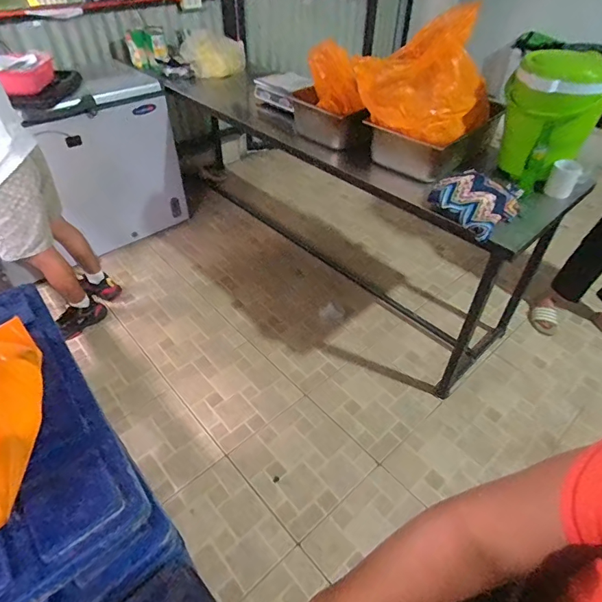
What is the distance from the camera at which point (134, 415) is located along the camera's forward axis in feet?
5.266

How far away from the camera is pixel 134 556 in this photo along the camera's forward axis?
0.588 meters

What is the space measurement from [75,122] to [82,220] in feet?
1.510

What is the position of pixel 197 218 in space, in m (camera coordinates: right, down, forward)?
(-0.616, -0.490, 2.474)

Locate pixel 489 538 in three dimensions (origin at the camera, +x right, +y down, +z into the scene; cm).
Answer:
(17.3, 21.8, 38.3)

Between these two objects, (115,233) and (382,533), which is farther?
(115,233)

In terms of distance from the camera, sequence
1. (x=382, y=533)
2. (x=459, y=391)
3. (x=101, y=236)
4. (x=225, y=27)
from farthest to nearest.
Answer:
(x=225, y=27) → (x=101, y=236) → (x=459, y=391) → (x=382, y=533)

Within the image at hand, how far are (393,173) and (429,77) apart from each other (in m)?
0.306

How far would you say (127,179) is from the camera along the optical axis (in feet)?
6.916

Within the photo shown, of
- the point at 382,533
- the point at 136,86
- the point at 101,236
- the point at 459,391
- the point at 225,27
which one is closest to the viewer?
the point at 382,533

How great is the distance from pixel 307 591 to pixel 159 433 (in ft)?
2.430

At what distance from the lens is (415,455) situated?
151.4 cm

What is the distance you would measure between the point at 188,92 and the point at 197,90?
5.0 centimetres

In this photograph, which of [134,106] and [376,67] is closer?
[376,67]

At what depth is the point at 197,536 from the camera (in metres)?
1.306

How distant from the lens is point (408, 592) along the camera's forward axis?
1.392 feet

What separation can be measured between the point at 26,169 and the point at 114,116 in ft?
2.258

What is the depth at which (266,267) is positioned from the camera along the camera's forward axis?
2223 millimetres

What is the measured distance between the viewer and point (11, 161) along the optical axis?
1.336 meters

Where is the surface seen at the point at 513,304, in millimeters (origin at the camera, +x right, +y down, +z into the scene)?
(1063, 19, 2083)

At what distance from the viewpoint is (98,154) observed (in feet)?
6.469

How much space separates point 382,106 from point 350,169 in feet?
0.908

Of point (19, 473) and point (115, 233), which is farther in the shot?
point (115, 233)
